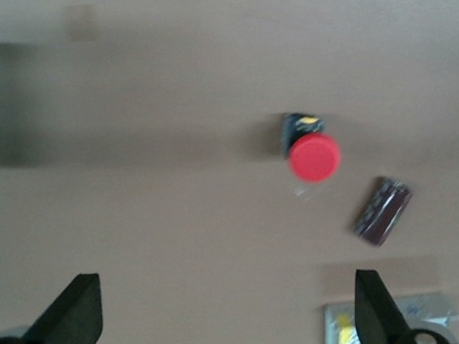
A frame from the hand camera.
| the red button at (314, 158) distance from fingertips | 6.8 inches |
